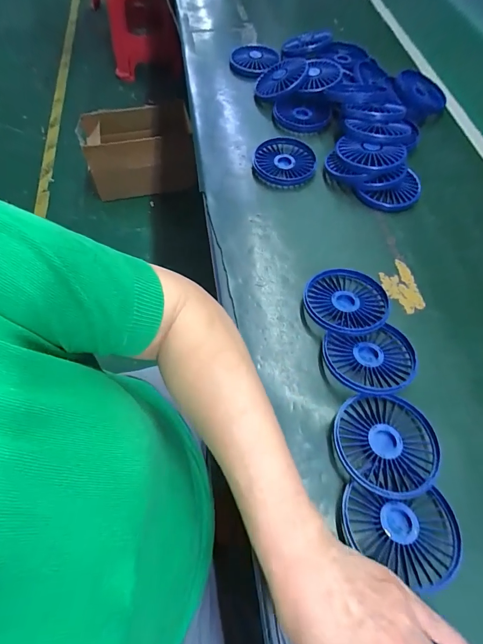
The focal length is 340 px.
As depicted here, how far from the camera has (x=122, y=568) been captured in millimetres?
224

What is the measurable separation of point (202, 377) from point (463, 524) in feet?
0.834

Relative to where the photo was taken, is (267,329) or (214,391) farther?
(267,329)

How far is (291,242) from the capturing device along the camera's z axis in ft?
1.370

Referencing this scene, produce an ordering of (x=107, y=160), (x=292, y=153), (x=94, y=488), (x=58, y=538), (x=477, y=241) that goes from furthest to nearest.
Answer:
(x=107, y=160) → (x=292, y=153) → (x=477, y=241) → (x=94, y=488) → (x=58, y=538)

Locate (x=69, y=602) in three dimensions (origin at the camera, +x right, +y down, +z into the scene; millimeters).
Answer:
(-94, 153, 187)

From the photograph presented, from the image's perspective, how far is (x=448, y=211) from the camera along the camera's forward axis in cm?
44.5

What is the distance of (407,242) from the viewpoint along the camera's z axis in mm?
420

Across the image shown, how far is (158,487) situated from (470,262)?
1.353 feet

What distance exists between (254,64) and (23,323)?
0.587m

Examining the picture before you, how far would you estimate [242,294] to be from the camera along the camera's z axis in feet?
1.239

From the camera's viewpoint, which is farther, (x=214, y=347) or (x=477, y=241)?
(x=477, y=241)

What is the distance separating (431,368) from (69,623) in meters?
0.347

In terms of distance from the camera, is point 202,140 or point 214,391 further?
point 202,140

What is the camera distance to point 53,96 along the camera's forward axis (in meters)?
1.439

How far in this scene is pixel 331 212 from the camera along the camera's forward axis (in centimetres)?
44.1

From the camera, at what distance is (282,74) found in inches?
20.70

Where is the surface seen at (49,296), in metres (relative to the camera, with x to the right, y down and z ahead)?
(-0.109, -0.014, 0.195)

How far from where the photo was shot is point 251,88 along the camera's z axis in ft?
1.797

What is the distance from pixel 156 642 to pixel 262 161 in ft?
1.689

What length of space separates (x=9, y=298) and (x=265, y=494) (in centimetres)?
19.1

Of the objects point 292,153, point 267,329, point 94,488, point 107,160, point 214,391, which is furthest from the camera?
point 107,160

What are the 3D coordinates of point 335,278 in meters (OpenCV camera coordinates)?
(0.106, -0.049, 0.385)
